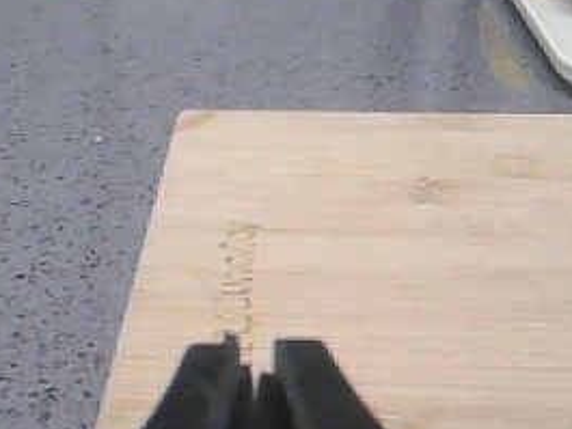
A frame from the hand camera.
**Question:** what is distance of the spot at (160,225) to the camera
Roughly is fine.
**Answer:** 29 centimeters

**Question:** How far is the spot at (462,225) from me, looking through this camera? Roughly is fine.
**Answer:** 30 centimeters

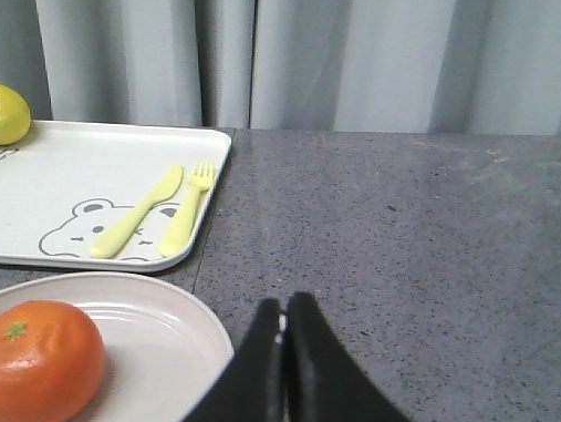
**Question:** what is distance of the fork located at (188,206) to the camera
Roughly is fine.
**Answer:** 49 centimeters

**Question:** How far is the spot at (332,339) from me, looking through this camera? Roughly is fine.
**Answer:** 9 centimeters

